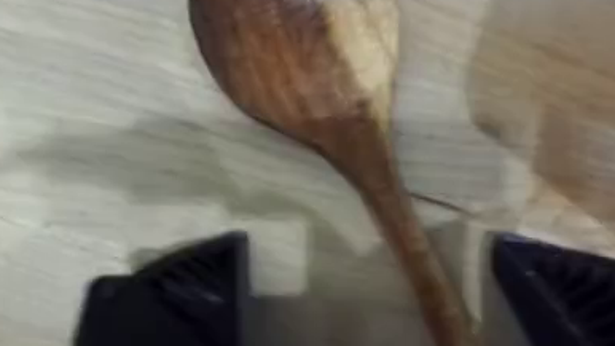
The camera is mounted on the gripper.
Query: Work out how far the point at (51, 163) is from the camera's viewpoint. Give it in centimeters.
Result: 19.4 cm
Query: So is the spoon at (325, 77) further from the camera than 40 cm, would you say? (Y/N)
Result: N
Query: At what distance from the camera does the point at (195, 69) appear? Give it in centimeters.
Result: 20.7 cm
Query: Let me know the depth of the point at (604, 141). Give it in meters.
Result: 0.235 m
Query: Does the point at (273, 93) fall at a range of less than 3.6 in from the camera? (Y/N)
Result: N
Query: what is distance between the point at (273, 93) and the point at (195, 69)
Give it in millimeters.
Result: 30 mm
